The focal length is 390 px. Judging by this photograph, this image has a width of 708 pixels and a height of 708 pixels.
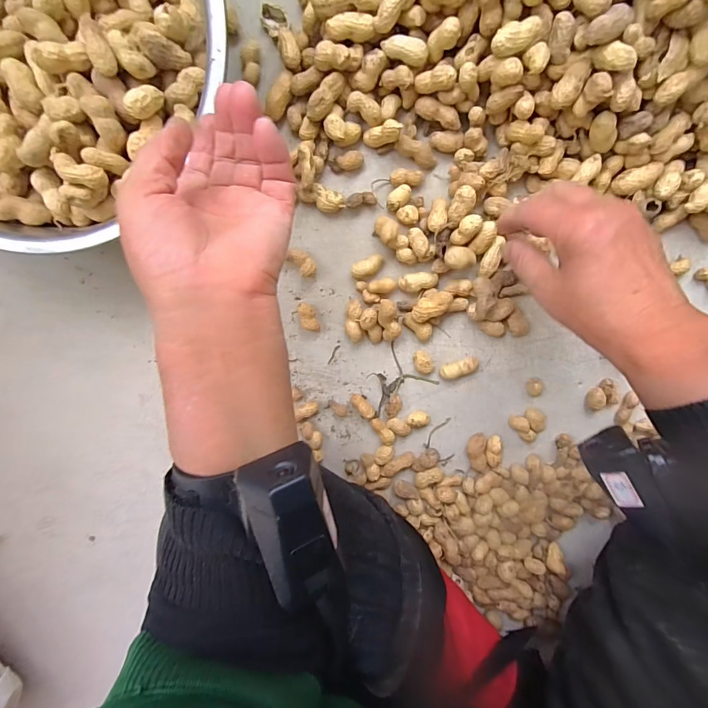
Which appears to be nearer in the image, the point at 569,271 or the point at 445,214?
the point at 569,271

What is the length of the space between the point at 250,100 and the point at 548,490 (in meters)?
0.389

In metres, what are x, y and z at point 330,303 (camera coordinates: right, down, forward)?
(-0.021, -0.046, 0.350)

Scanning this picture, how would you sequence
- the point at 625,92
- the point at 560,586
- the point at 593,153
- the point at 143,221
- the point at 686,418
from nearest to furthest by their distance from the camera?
the point at 143,221 → the point at 686,418 → the point at 625,92 → the point at 593,153 → the point at 560,586

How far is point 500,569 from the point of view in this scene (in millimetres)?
372

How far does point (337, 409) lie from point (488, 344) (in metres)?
0.153

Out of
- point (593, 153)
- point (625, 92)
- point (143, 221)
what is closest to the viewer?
point (143, 221)

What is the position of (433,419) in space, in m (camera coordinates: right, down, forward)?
(0.076, 0.062, 0.370)

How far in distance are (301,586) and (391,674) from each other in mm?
160

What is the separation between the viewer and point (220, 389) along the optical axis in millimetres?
173

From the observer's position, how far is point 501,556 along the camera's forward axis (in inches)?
14.41

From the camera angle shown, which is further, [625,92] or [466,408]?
[466,408]

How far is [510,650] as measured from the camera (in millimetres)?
333

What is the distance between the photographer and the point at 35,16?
0.240 meters

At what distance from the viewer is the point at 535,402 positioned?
1.199 ft

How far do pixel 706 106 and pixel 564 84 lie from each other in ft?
0.351

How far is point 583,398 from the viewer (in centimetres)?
36.6

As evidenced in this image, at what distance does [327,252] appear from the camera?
13.50 inches

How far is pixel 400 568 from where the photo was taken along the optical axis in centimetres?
28.1

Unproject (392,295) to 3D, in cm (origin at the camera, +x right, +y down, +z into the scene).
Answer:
(3.5, -5.3, 34.7)

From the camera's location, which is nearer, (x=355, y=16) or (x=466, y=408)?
(x=355, y=16)

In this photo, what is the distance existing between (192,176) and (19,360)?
11.12 inches

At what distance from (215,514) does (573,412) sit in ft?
1.100
